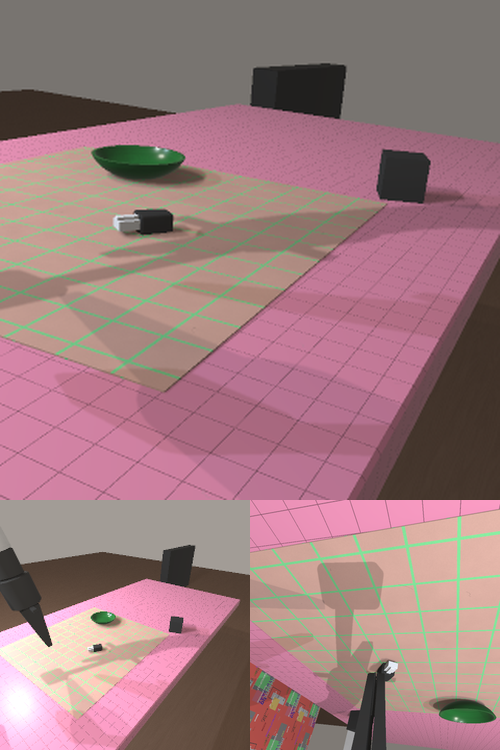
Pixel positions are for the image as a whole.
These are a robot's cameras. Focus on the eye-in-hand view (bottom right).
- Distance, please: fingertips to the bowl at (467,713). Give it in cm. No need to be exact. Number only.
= 29
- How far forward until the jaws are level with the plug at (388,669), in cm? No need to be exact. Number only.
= 7
